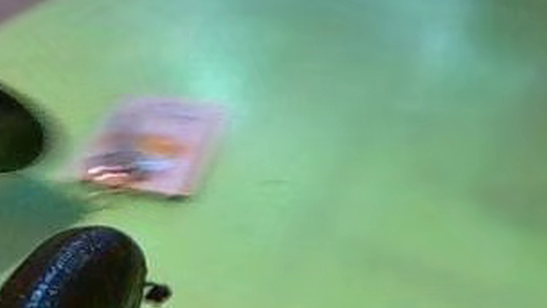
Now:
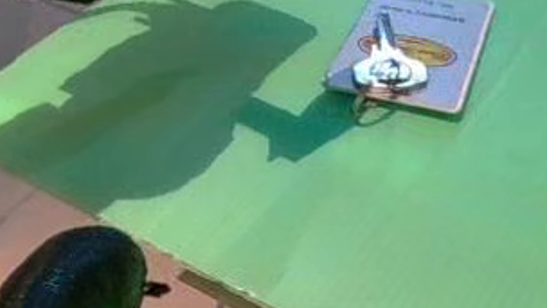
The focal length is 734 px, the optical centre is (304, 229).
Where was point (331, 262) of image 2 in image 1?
out of view
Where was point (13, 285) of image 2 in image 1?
on the gripper
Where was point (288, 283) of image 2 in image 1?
out of view
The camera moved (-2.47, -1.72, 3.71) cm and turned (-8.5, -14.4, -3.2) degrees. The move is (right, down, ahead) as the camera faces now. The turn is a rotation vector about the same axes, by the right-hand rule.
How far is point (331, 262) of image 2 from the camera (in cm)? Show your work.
Match in image 1: out of view, so can't triangulate
Depth ~ 21.5 cm
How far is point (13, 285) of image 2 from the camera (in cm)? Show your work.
Match in image 1: it moves with the camera, so can't triangulate
Depth ~ 8.1 cm
